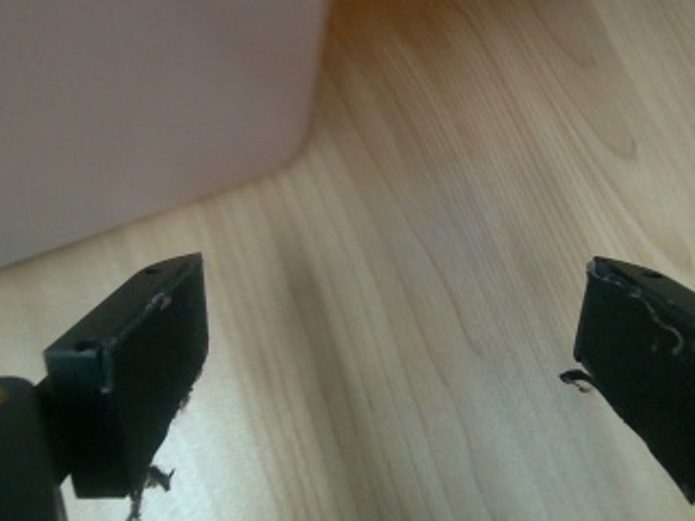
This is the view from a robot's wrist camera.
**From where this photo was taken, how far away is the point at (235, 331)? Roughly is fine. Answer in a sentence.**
Measured from the camera, the point at (235, 331) is 0.16 meters away.

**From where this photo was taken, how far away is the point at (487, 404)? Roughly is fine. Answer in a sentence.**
Measured from the camera, the point at (487, 404) is 0.17 meters away.

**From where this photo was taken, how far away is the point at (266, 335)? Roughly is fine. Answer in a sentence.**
Measured from the camera, the point at (266, 335) is 0.16 meters away.

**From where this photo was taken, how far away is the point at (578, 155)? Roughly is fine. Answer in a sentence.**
Measured from the camera, the point at (578, 155) is 0.19 meters away.

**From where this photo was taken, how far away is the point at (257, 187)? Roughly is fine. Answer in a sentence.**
Measured from the camera, the point at (257, 187) is 0.17 meters away.

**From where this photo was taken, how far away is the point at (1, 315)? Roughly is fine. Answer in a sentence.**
Measured from the camera, the point at (1, 315) is 0.15 meters away.

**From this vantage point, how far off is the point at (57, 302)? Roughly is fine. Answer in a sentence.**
The camera is separated from the point at (57, 302) by 0.16 meters.

